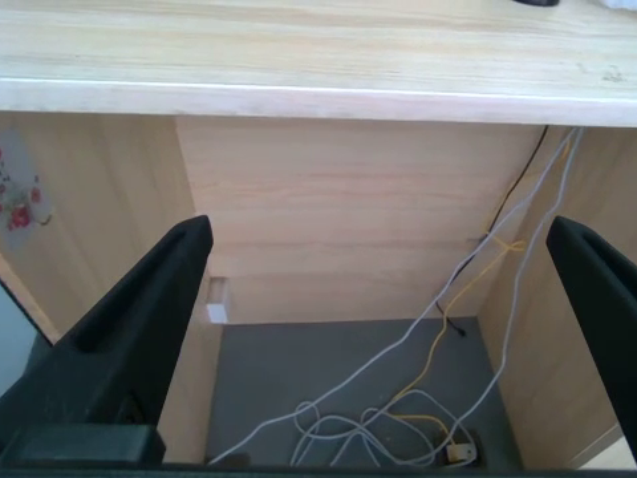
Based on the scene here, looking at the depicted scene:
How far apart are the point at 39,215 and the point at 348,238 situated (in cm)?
65.7

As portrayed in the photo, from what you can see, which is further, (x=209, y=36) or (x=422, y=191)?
(x=422, y=191)

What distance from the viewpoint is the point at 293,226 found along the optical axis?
0.964 metres

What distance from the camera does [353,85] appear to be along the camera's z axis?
0.263 m

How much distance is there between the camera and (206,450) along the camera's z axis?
1.012 m

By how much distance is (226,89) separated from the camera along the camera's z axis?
0.847 ft

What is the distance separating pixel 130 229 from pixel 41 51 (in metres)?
0.329

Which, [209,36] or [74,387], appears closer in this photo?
[74,387]

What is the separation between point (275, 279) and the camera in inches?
43.00

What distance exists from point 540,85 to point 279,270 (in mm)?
851

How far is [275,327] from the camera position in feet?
3.923

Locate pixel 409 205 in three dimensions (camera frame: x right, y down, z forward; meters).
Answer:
(0.194, -0.069, 0.933)

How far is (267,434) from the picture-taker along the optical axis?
1027mm

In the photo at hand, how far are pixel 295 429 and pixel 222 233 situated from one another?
49.2 cm

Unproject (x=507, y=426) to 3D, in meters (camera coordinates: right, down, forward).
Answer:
(0.468, 0.468, 1.047)

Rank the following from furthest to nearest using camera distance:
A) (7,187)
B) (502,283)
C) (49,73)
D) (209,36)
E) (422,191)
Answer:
(502,283) > (422,191) > (7,187) > (209,36) > (49,73)

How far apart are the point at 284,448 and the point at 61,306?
695 millimetres

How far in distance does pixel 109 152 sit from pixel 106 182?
3.8cm

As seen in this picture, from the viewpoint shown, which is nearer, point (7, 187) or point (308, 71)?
point (308, 71)

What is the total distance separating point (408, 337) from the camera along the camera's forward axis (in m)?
1.178

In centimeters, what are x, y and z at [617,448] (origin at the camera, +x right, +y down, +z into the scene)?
(52.7, 36.9, 72.8)

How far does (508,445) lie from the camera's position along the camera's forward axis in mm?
1021

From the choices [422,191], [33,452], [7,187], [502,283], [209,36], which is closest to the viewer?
[33,452]
